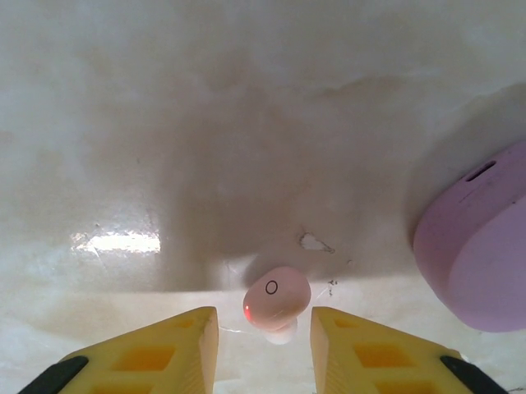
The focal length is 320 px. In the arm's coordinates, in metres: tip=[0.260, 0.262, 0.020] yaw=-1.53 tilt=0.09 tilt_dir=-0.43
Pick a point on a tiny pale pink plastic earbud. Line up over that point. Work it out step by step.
Tiny pale pink plastic earbud: at (278, 297)
Going straight down, the gripper lands at: (265, 318)
Gap right in the image: about 0.003 m
Gap up in the image: about 0.006 m
Image right, in the arm's axes = (cos(yaw), sin(yaw)) = (cos(-1.53), sin(-1.53)) = (0.041, -0.999)
Image up, in the arm's axes = (-sin(yaw), cos(yaw)) = (0.999, 0.041)
Move = gap right * image right + gap up * image up = 0.003 * (0.041, -0.999) + 0.006 * (0.999, 0.041) = (0.006, -0.003) m
Goal = tip + move = (0.260, 0.262) + (0.006, -0.003) = (0.266, 0.259) m
Distance to move = sqrt(0.006^2 + (-0.003)^2) = 0.007 m
Already lined up (within 0.02 m)? 0.007 < 0.02, so yes
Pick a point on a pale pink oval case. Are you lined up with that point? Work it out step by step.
Pale pink oval case: at (470, 235)
Going straight down, the gripper lands at: (265, 318)
Gap right in the image: about 0.048 m
Gap up in the image: about 0.031 m
Image right, in the arm's axes = (cos(yaw), sin(yaw)) = (cos(-1.53), sin(-1.53)) = (0.041, -0.999)
Image up, in the arm's axes = (-sin(yaw), cos(yaw)) = (0.999, 0.041)
Move = gap right * image right + gap up * image up = 0.048 * (0.041, -0.999) + 0.031 * (0.999, 0.041) = (0.033, -0.047) m
Goal = tip + move = (0.260, 0.262) + (0.033, -0.047) = (0.293, 0.215) m
Distance to move = sqrt(0.033^2 + (-0.047)^2) = 0.057 m
Lined up (within 0.02 m)? 0.057 >= 0.02, so no
